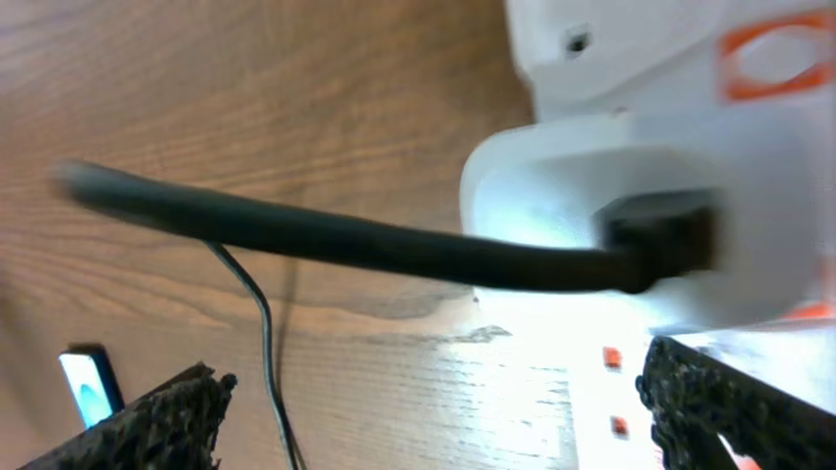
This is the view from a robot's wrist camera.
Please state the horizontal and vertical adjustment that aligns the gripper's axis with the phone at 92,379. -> Left by 27.3 centimeters / down by 18.8 centimeters.
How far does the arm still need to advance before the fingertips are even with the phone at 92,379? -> Approximately 19.7 centimeters.
